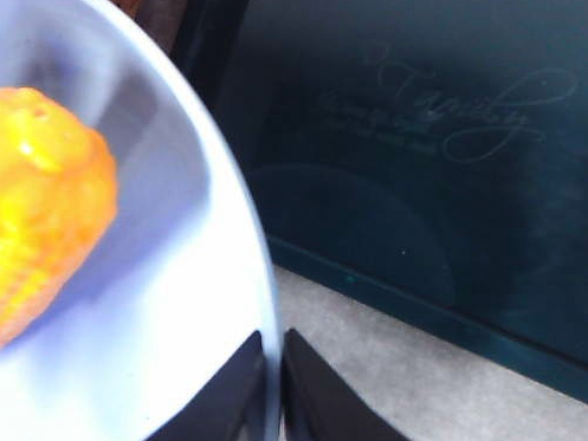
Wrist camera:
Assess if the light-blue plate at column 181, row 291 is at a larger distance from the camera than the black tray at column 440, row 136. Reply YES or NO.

NO.

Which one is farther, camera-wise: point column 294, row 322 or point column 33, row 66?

Point column 294, row 322.

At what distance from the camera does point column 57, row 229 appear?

0.125 m.

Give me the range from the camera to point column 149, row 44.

0.119 m.

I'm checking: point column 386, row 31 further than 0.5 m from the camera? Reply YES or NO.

NO.

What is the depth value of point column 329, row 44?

0.238 m.

